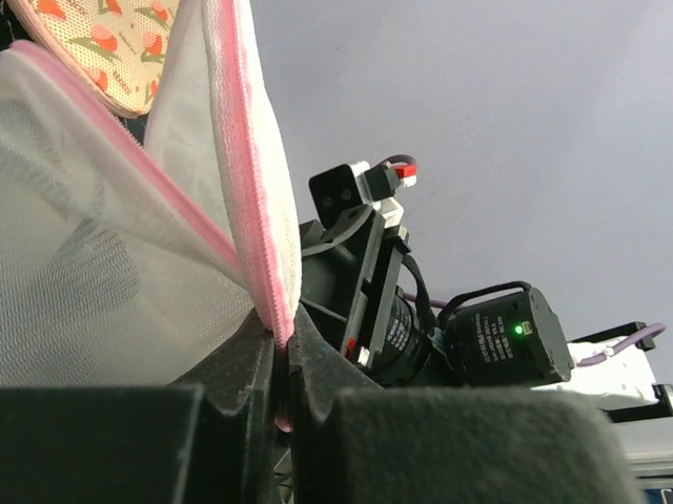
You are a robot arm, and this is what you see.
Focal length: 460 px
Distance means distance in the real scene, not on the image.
> What distance separates point column 153, row 261 from point column 400, row 58?
It comes to 67.6 centimeters.
> I'd like the distance from the camera to point column 76, row 189.
Maybe 15.7 centimeters.
> what is distance of point column 286, row 123 to the camera
It's about 80.1 centimeters away.
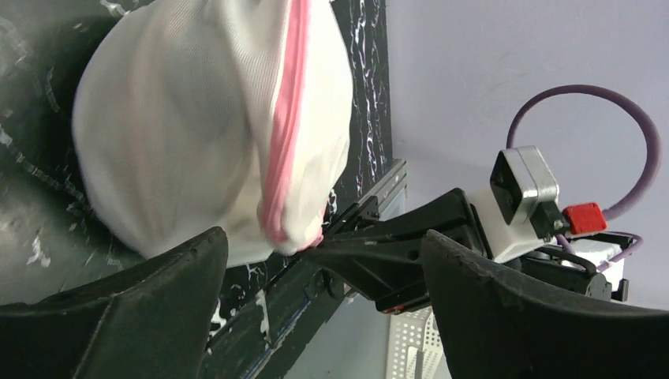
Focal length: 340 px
> What distance separates point column 133, row 354 from point column 70, row 75?
It comes to 17.6 centimeters.
> I'd like the distance from the camera to point column 133, row 354.
Maybe 7.7 centimeters.
> what is distance of point column 441, row 200 to the camera
It's about 25.6 centimeters away.
